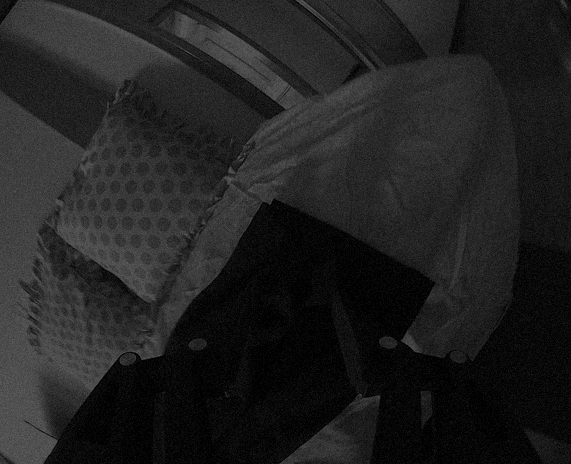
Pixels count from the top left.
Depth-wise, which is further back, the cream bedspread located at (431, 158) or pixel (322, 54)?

Pixel (322, 54) is more distant.

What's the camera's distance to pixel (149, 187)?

Its depth is about 439mm.

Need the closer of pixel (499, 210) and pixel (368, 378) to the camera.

Closer: pixel (368, 378)

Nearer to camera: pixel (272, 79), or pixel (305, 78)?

Pixel (305, 78), by the look of it.

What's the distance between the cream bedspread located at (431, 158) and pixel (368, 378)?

Roughly 125mm.

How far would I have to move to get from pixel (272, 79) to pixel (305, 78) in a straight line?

669mm or so.

